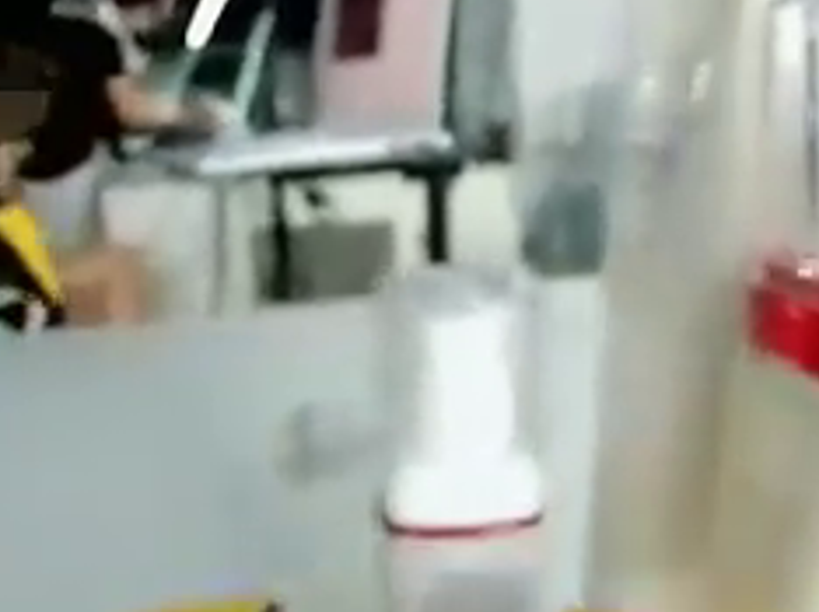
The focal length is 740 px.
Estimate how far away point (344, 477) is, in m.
0.310
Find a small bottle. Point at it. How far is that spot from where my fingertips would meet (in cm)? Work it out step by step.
Where the fingertips would meet: pixel (484, 578), depth: about 12.8 cm
Small bottle: pixel (460, 515), depth: about 11.9 cm
Forward = object depth - fingertip depth = 11.9 - 12.8 = -0.9 cm
Right of the fingertips: about -0.5 cm
Down from the fingertips: about -1.6 cm
Straight-line distance = sqrt(forward^2 + right^2 + down^2) = sqrt((-0.9)^2 + (-0.5)^2 + (-1.6)^2) = 1.9 cm
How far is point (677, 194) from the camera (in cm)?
12.4
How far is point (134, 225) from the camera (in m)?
1.755
